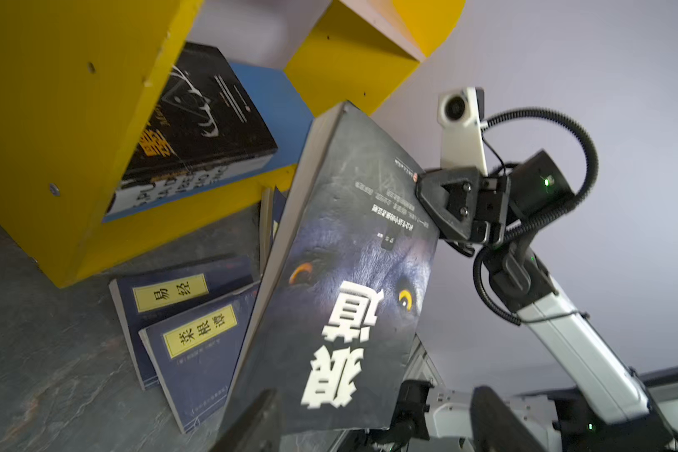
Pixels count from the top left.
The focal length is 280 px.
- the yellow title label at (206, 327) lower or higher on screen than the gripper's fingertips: Higher.
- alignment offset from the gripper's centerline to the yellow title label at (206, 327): The gripper should go 9 inches to the left and 7 inches down.
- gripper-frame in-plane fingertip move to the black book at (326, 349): To center the black book at (326, 349) on the tool axis, the gripper moves 1 inch to the left and 2 inches down.
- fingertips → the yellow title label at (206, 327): 15 inches.
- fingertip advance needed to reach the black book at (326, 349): 3 inches.
